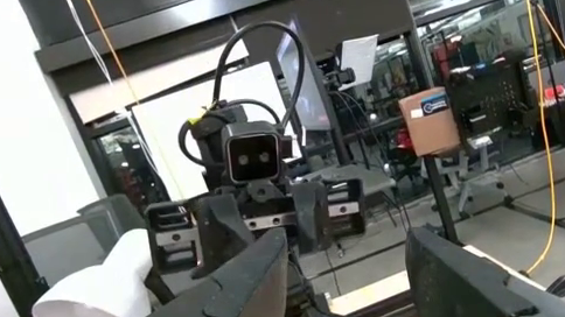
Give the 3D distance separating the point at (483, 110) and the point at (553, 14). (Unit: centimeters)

258.0 centimeters

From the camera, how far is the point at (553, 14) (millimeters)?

3696 millimeters

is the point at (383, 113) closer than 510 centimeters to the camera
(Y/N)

Y

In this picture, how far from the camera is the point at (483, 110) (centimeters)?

209.8 centimeters

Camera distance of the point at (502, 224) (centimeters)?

269.1 centimeters

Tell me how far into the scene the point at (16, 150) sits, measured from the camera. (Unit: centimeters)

315.9 centimeters

